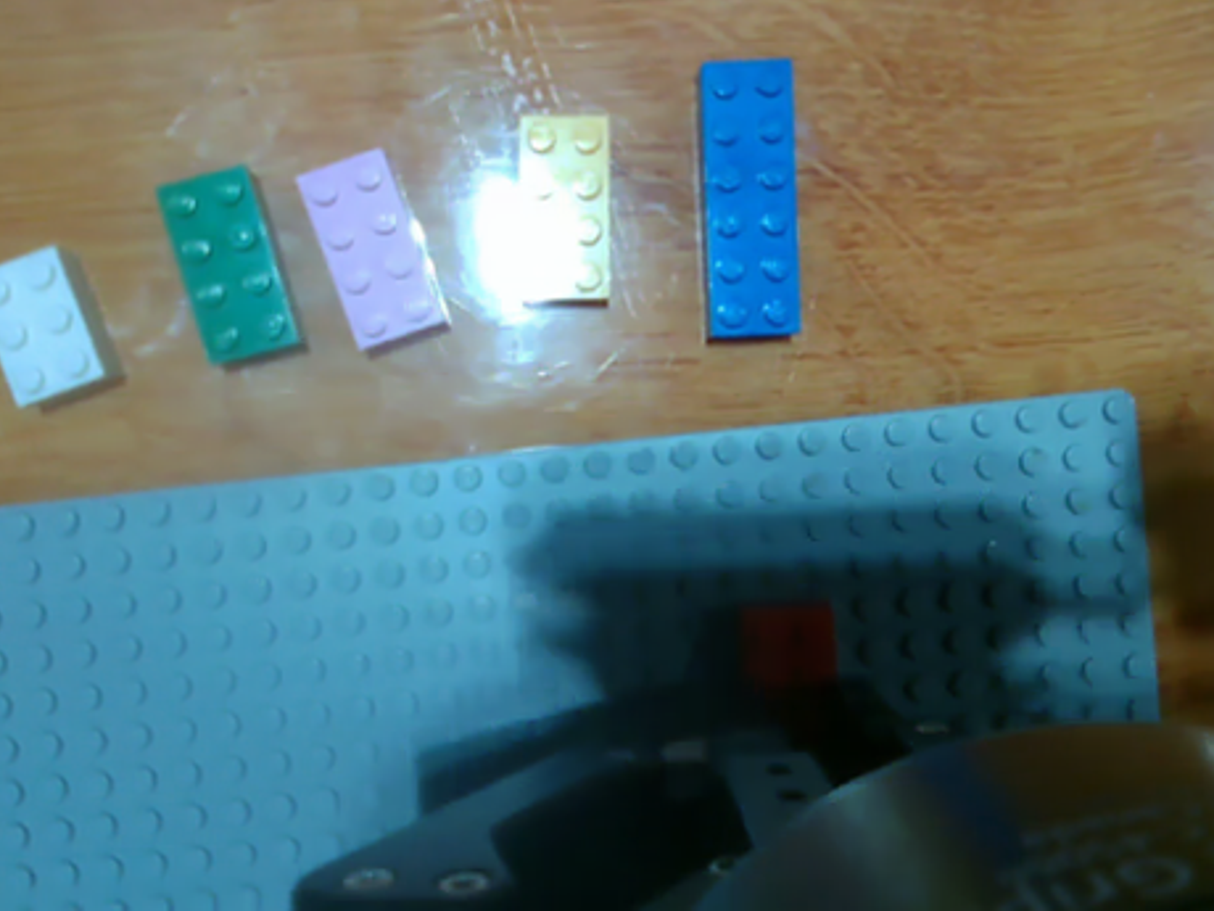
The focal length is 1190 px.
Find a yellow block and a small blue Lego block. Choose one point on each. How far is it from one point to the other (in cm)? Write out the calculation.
Yellow block: pixel (560, 143), depth ≈ 21.2 cm
Small blue Lego block: pixel (748, 172), depth ≈ 21.3 cm
Offset across the image ≈ 3.4 cm
Depth offset = 21.3 - 21.2 = 0.1 cm
Distance = sqrt(offset across the image^2 + depth offset^2) = sqrt(3.4^2 + 0.1^2) = 3.4 cm
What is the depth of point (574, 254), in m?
0.213
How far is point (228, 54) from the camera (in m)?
0.218
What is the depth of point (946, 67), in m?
0.223
